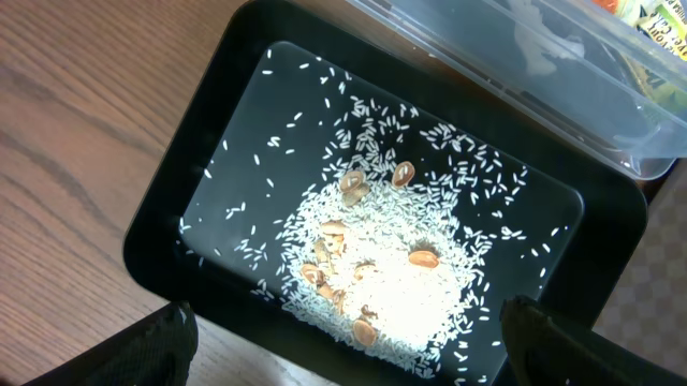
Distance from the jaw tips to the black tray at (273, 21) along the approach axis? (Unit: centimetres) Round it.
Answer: 18
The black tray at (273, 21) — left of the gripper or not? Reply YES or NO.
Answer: YES
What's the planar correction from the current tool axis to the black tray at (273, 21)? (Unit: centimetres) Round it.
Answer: left by 5, then up by 7
